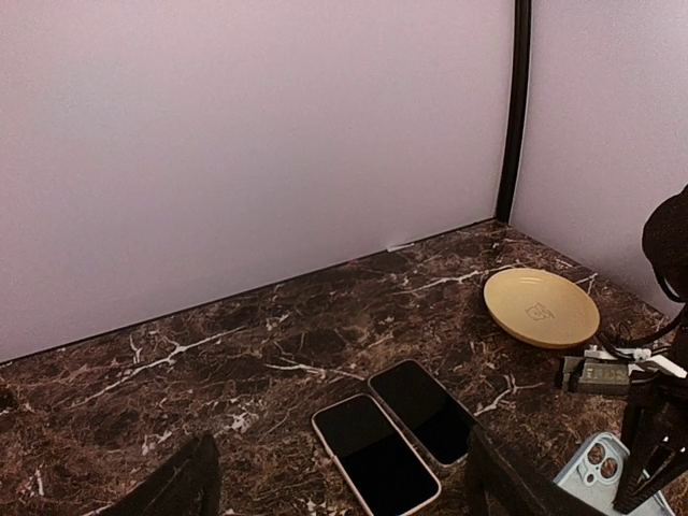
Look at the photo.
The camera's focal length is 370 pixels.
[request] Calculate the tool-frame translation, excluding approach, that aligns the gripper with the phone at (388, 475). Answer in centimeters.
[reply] The gripper should go 4.8 cm to the right and 23.1 cm down.
